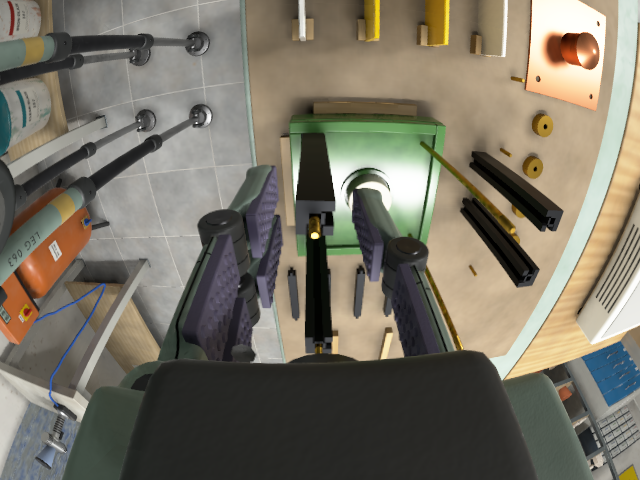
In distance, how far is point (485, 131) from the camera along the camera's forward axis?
26.6 cm

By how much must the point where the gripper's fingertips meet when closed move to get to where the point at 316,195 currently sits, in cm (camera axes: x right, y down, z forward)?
(0.0, -1.4, 0.5)

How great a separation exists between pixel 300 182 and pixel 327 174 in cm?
1.9

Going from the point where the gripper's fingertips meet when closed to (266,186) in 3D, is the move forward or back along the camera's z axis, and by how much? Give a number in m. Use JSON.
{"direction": "back", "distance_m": 0.018}

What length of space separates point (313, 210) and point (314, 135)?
12.0 centimetres

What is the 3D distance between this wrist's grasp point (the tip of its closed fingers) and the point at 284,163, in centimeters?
16.2

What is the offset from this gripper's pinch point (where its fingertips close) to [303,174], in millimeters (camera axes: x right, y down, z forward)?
(-7, -28, 26)

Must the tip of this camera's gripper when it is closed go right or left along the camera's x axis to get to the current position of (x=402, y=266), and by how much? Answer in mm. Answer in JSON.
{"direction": "right", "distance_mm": 28}

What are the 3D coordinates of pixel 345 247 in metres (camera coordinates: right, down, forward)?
(0.025, 0.007, 0.300)

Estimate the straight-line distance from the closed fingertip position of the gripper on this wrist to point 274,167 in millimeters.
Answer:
32

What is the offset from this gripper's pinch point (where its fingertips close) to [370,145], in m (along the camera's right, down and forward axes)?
(0.045, -0.074, 0.115)

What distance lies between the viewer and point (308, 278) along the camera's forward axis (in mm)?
234

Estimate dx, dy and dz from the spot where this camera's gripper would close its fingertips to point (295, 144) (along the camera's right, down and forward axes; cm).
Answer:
(-1.9, -7.2, 10.7)

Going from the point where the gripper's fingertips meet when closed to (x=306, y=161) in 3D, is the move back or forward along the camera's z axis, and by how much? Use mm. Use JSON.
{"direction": "forward", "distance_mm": 44}

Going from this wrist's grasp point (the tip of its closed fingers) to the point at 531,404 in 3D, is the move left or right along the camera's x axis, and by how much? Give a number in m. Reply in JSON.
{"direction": "right", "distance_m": 0.035}

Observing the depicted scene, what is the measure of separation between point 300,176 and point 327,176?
0.014 metres

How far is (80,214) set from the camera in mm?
1048

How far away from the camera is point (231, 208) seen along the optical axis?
10.0 centimetres

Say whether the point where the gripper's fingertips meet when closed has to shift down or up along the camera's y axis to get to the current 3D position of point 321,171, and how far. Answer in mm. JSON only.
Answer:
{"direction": "up", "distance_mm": 31}

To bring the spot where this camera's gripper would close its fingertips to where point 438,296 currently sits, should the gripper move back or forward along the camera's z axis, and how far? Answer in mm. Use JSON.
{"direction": "forward", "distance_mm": 89}
